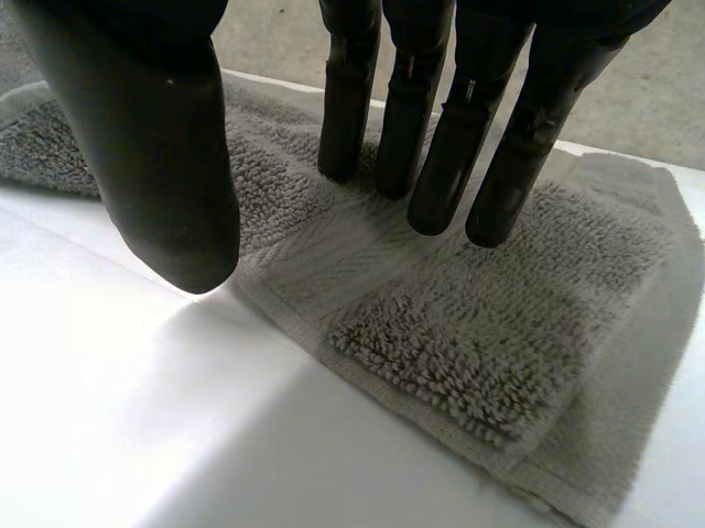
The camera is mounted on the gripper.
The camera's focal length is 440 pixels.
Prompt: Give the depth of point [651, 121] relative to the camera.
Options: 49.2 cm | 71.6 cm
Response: 49.2 cm

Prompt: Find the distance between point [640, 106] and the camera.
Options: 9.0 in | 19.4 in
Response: 19.4 in

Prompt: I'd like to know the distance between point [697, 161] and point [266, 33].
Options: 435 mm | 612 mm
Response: 612 mm

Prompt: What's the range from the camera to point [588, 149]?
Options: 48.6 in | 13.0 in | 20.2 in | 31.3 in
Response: 20.2 in

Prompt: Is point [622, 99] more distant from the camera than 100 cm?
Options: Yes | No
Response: No

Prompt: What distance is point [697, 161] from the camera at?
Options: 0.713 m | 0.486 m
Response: 0.486 m

